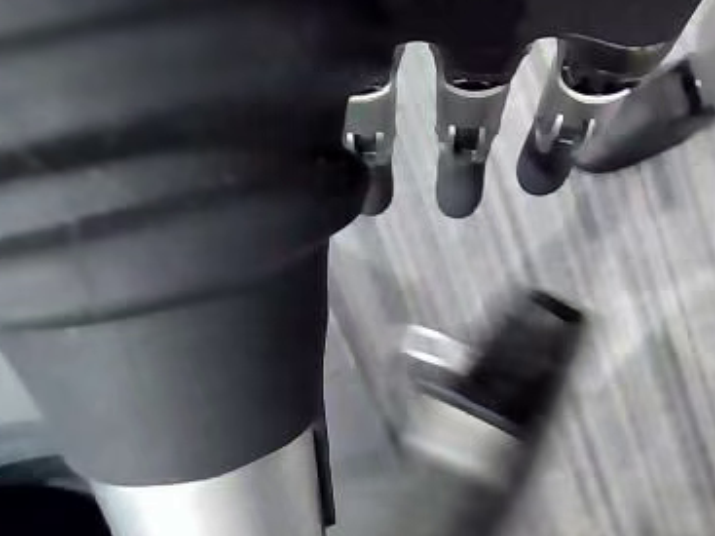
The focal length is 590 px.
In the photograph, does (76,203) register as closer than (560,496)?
Yes

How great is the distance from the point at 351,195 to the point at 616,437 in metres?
0.60

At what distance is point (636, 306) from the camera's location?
0.57 metres

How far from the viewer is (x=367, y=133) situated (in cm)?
15.1

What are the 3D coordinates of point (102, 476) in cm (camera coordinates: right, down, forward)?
(-2.7, 2.2, 6.1)

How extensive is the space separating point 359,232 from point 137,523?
0.60m

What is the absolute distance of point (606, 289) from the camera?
1.885 ft

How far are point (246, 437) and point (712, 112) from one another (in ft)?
1.92

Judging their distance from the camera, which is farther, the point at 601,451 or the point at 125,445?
the point at 601,451

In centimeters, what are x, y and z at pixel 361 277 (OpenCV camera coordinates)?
(0.5, 1.1, 66.1)

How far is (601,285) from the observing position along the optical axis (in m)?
0.58

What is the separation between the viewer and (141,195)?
0.174ft

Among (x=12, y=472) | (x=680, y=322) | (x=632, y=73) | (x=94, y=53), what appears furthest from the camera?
(x=680, y=322)

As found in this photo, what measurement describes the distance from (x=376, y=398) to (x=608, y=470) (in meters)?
0.26

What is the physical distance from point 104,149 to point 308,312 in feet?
0.09

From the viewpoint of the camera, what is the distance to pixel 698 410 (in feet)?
1.81

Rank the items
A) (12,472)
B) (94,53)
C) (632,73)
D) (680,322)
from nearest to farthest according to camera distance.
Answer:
(94,53), (632,73), (12,472), (680,322)

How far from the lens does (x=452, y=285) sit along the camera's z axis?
624mm

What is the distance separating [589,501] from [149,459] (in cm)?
63.5

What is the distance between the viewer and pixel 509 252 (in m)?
0.60

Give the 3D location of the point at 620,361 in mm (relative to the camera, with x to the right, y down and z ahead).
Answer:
(259, 92, 574)

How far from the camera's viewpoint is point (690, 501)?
557 mm

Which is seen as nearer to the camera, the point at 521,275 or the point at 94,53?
the point at 94,53
